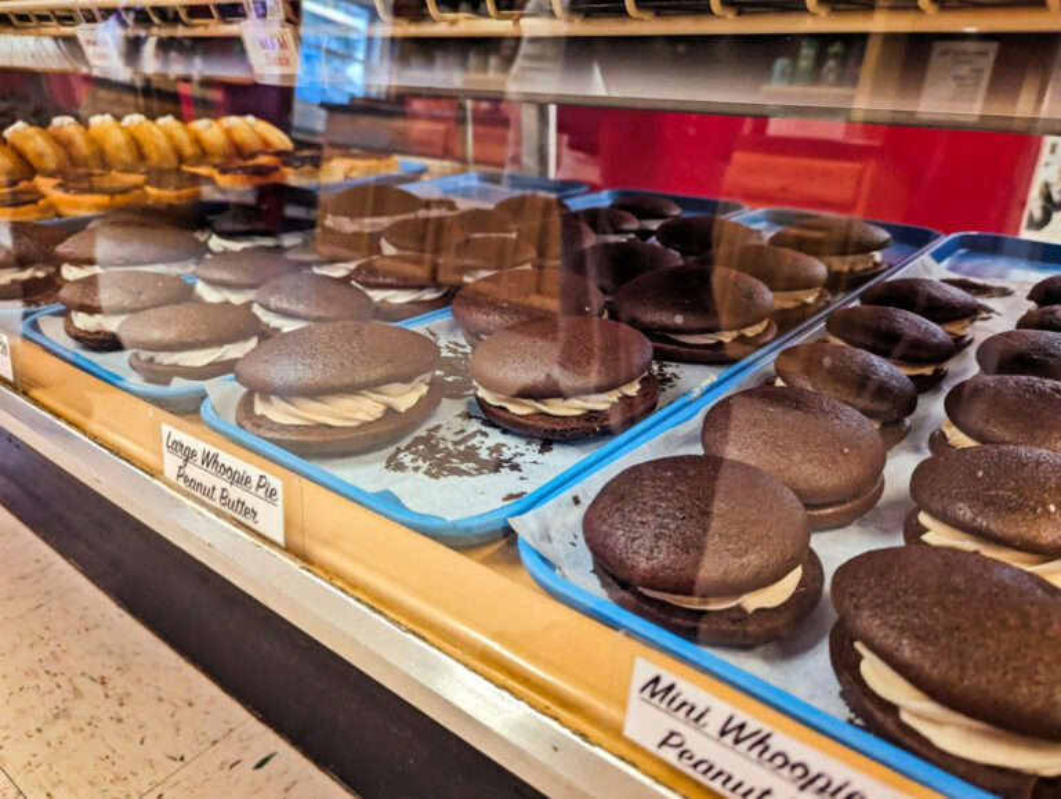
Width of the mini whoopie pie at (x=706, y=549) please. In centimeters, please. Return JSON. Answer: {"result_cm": 8.0}
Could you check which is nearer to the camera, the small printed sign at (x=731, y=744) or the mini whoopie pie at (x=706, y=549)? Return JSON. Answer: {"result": "small printed sign"}
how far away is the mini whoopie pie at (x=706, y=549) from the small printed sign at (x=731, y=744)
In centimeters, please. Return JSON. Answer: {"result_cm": 6.6}
